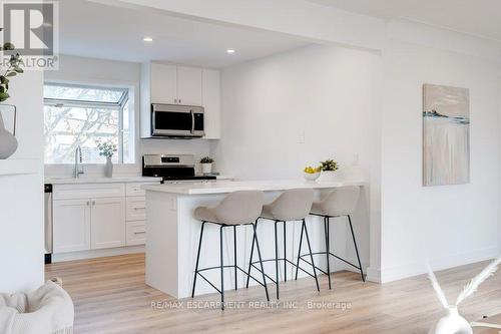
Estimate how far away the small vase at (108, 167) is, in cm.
635.9
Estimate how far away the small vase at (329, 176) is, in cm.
512.5
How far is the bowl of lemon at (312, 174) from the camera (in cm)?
488.3
